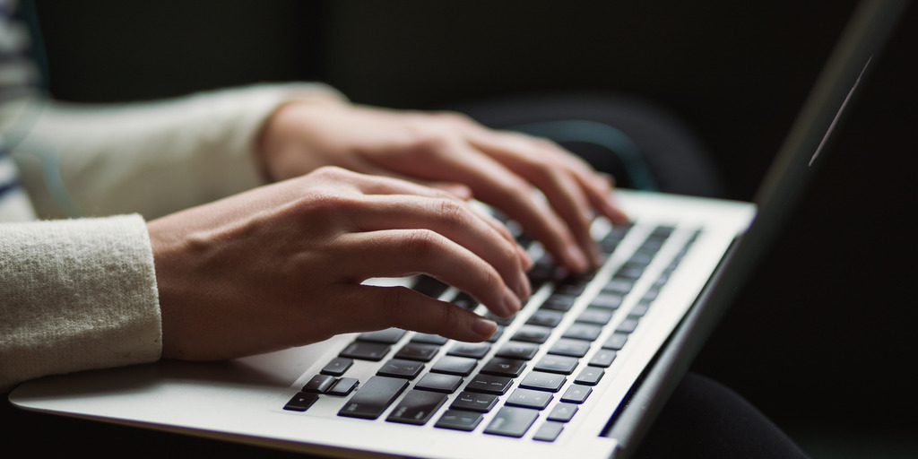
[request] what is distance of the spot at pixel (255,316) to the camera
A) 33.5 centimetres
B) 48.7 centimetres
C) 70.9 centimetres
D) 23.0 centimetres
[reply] B
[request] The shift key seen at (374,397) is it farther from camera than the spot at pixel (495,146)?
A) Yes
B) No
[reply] B
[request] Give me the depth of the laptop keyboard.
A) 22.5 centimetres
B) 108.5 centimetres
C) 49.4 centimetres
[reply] C
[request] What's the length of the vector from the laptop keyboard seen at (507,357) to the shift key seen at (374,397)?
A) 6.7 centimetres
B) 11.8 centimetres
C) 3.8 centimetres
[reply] A
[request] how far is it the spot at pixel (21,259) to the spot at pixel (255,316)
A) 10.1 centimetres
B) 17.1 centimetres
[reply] A
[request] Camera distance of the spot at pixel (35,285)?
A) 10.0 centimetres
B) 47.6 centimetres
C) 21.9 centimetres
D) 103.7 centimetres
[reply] B
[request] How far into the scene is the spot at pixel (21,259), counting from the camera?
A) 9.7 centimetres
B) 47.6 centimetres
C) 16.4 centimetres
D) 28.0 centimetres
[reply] B
